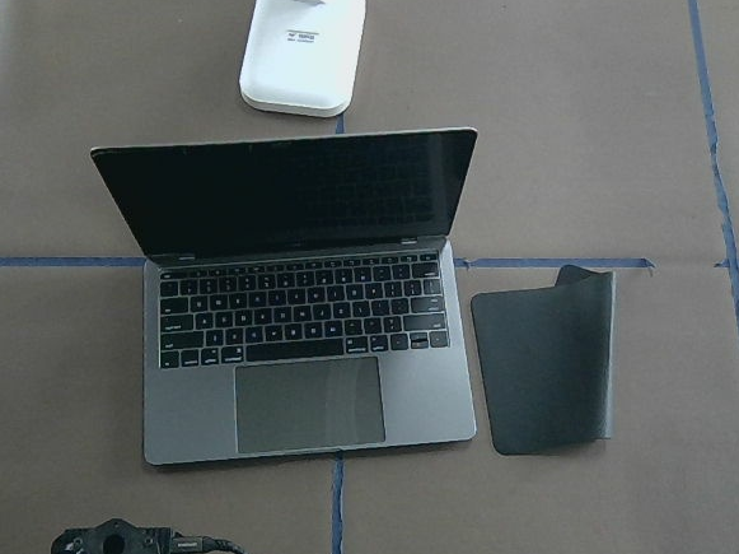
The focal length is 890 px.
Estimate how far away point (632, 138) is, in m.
0.948
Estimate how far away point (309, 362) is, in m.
0.853
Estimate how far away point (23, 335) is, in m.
0.865
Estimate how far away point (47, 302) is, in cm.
88.3
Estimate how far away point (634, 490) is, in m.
0.821
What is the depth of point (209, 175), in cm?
90.0
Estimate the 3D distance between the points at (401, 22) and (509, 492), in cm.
54.8
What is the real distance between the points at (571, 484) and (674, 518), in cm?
9.7
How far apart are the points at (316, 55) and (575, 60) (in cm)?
28.7
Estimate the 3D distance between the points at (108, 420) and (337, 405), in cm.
21.5
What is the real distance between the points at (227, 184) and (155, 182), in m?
0.071
